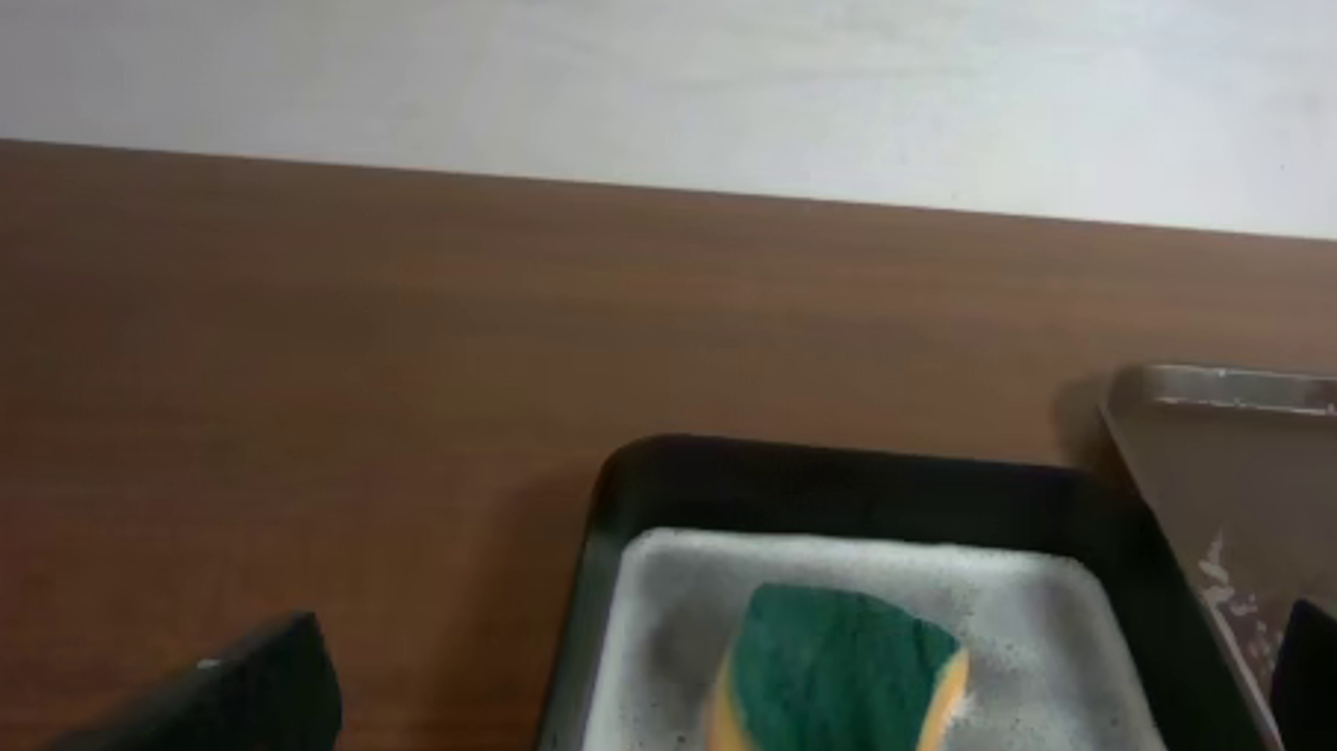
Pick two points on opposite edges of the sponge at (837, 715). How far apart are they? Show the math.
True size ~ 6.4 cm
Edges: (711, 715), (946, 715)
Size in the image = 946 - 711 = 235 px
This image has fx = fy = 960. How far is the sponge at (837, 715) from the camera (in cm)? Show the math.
Distance from the camera = focal length * true size / size in the image = 960 * 6.4 / 235 = 26.1 cm
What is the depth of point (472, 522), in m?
0.343
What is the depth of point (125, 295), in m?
0.440
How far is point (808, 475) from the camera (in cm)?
33.9
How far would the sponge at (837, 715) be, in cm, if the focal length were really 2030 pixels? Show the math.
Distance from the camera = focal length * true size / size in the image = 2030 * 6.4 / 235 = 55.3 cm
